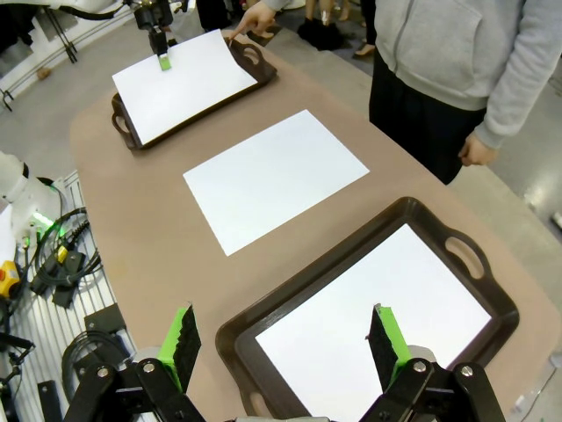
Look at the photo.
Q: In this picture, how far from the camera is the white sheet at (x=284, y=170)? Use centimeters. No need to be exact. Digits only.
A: 58
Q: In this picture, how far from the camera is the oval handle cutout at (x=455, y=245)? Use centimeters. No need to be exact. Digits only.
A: 46
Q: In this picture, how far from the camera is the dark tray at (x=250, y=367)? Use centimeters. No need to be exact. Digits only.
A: 41
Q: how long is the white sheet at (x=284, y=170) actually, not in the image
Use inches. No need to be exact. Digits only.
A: 11
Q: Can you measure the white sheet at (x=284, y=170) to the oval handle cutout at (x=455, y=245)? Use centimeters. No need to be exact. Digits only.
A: 33
